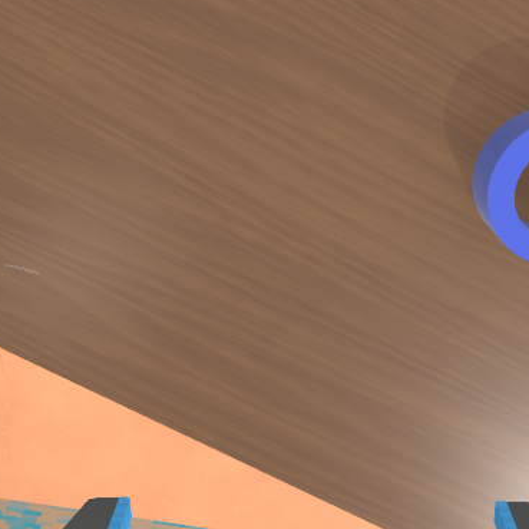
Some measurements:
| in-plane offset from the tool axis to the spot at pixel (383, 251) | Right by 26 millimeters; up by 6 millimeters |
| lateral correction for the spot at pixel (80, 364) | Left |
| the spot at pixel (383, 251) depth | 238 millimeters |
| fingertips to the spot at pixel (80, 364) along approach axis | 118 millimeters |
